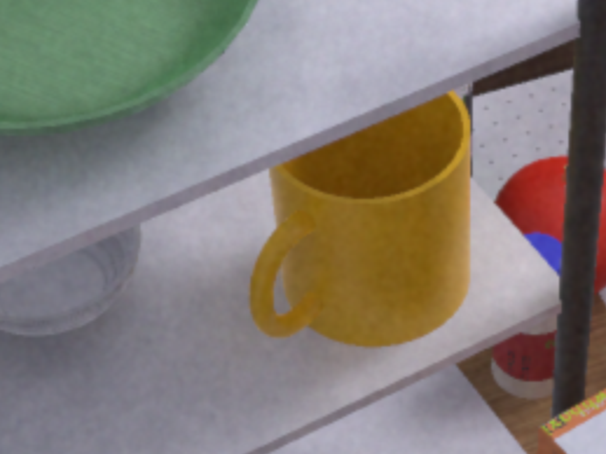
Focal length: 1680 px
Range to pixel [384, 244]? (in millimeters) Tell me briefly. 682 mm from the camera.
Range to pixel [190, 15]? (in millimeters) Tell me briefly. 632 mm from the camera.
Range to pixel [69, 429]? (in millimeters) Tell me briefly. 710 mm from the camera.
